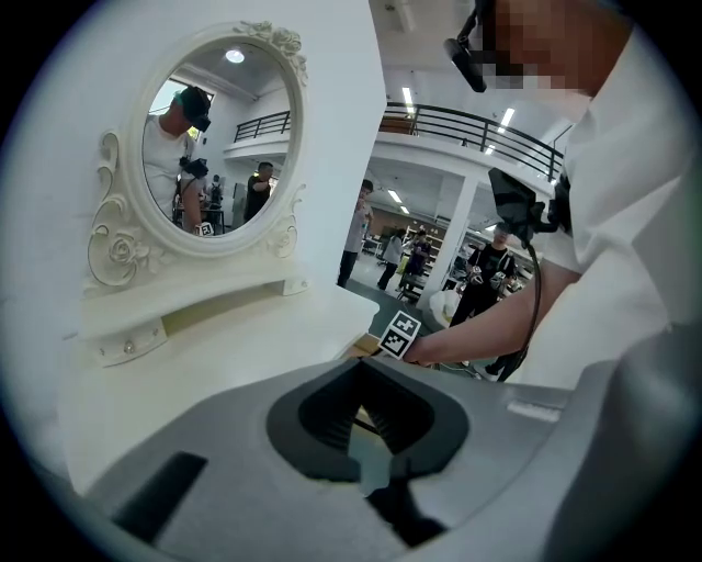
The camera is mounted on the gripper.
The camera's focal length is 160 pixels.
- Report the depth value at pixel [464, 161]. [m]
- roughly 2.169 m
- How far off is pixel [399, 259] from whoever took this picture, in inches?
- roughly 164.0 in
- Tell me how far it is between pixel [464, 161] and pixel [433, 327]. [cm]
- roughly 284.8 cm
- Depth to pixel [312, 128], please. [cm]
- roughly 48.4 cm
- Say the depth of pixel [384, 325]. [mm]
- roughly 2308 mm
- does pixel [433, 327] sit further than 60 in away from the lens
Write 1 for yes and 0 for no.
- 1
